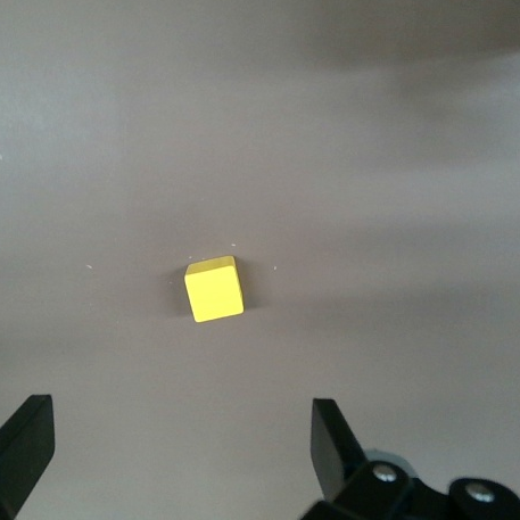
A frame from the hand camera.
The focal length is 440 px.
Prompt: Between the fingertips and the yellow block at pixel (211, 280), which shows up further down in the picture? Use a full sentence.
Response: The fingertips are further down in the picture.

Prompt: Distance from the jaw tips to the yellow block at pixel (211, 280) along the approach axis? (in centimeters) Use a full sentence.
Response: Looking down the gripper's axis, the fingertips are behind the yellow block at pixel (211, 280) by 26.2 centimeters.

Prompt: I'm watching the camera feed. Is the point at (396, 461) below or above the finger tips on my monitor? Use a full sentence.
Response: The point at (396, 461) appears below the finger tips in the photo.

